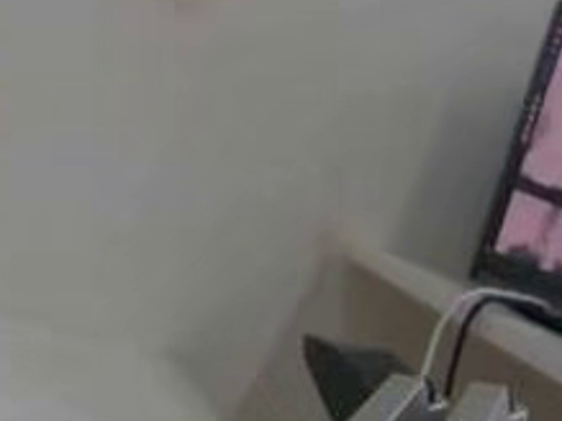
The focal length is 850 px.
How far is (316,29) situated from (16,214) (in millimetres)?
313

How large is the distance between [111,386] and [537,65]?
45.4 cm

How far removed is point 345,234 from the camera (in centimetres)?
82.6

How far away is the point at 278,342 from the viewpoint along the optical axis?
0.821 m

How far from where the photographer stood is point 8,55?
672 mm

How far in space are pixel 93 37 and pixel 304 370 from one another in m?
0.374

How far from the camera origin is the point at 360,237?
83.2cm

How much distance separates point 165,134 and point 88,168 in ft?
0.243

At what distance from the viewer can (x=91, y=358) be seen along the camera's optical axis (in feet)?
2.231

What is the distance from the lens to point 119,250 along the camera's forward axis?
74.3 cm

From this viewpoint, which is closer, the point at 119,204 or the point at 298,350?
the point at 119,204

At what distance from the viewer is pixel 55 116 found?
69.7cm

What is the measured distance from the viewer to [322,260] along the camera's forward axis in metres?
0.822

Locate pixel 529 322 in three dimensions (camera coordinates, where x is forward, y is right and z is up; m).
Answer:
(0.648, 0.169, -0.077)

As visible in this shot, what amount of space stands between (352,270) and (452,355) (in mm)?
221

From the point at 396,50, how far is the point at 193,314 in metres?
0.305

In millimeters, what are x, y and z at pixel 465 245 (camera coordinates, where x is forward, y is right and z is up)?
(877, 172, -32)

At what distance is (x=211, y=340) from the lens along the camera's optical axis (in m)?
0.794

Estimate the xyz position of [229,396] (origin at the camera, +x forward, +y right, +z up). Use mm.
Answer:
(811, -52, -174)
